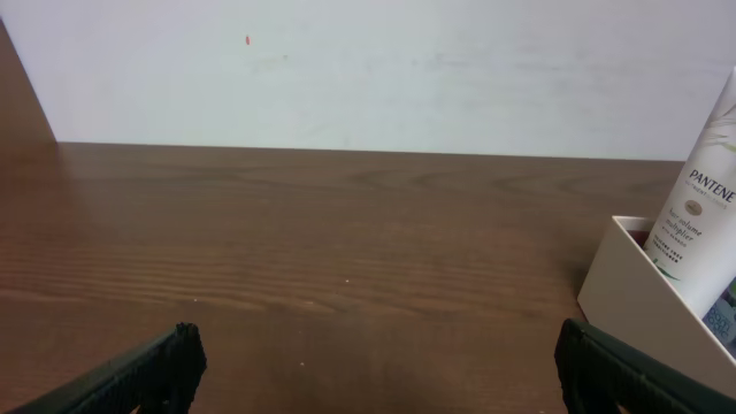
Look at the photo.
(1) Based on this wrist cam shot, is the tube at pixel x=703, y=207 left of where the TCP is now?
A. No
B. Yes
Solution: A.
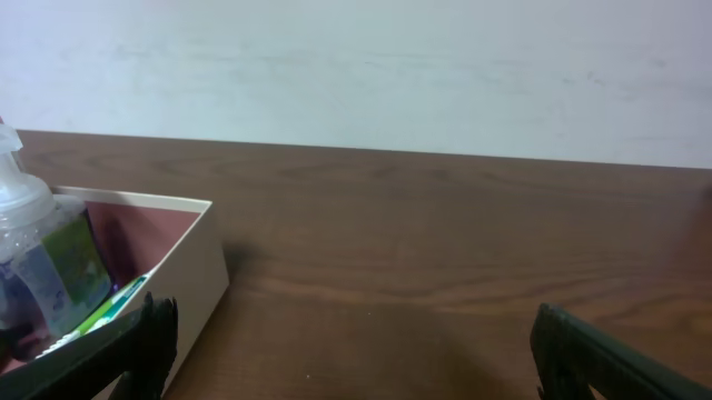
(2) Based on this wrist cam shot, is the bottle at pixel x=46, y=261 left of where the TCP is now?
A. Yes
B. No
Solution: A.
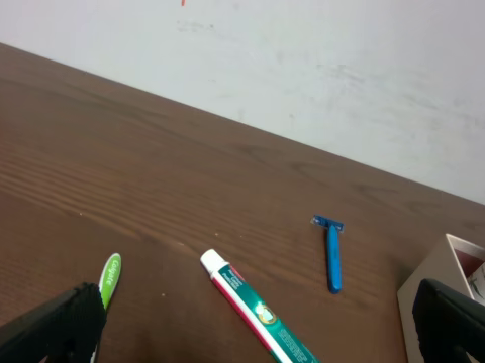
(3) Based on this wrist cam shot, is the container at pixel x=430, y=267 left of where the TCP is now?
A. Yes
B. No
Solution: B.
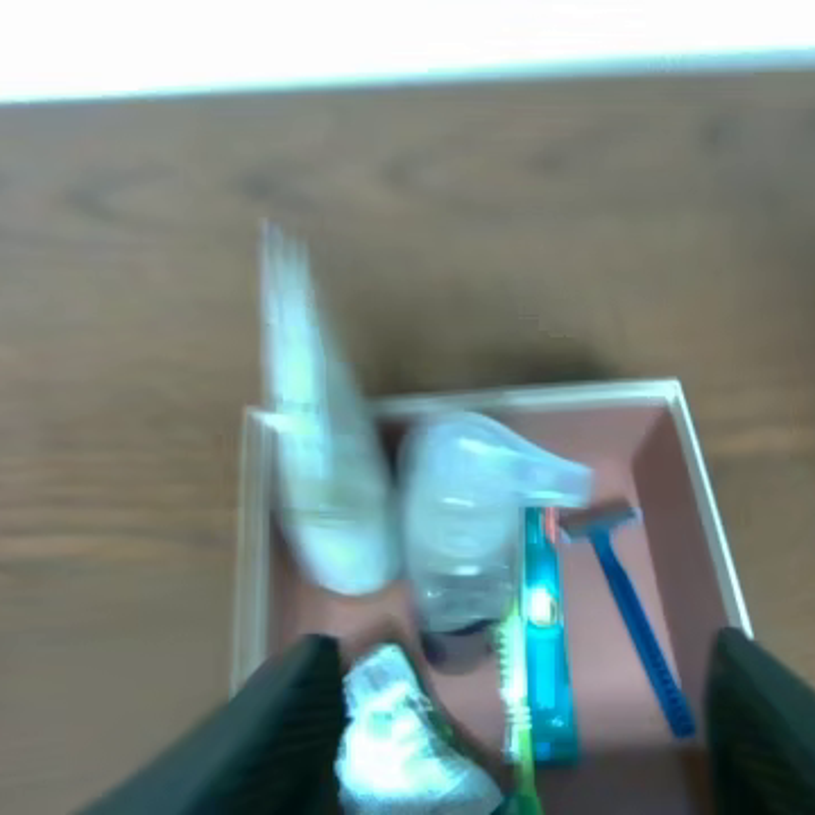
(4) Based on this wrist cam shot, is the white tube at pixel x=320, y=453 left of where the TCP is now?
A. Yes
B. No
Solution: A.
